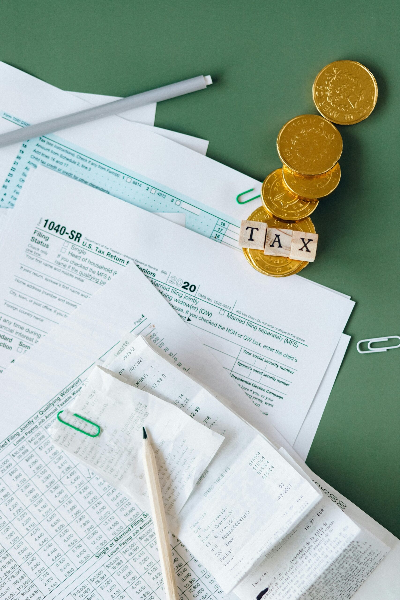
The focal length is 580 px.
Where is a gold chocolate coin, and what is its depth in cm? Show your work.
Location: (276, 261)
Endpoints: (272, 276), (280, 219)
Apparent size = √((280 − 272)² + (276 − 219)²) = 58 px
Physical size ≈ 3.6 cm
Depth = focal length × physical size / apparent size = 580 × 3.6 / 58 = 36.0 cm
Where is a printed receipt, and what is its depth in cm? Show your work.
Location: (226, 477)
Endpoints: (140, 336), (267, 551)
Apparent size = √((267 − 140)² + (551 − 336)²) = 250 px
Physical size ≈ 14.9 cm
Depth = focal length × physical size / apparent size = 580 × 14.9 / 250 = 34.6 cm
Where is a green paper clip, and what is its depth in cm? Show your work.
Location: (78, 428)
Endpoints: (57, 415), (100, 433)
Apparent size = √((100 − 57)² + (433 − 415)²) = 47 px
Physical size ≈ 2.8 cm
Depth = focal length × physical size / apparent size = 580 × 2.8 / 47 = 34.6 cm
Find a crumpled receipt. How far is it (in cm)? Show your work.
Location: (127, 438)
Endpoints: (68, 405), (201, 473)
Apparent size = √((201 − 68)² + (473 − 405)²) = 149 px
Physical size ≈ 9.0 cm
Depth = focal length × physical size / apparent size = 580 × 9.0 / 149 = 35.0 cm
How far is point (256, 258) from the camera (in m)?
0.364
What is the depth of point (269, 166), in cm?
37.2
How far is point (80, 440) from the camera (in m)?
0.348
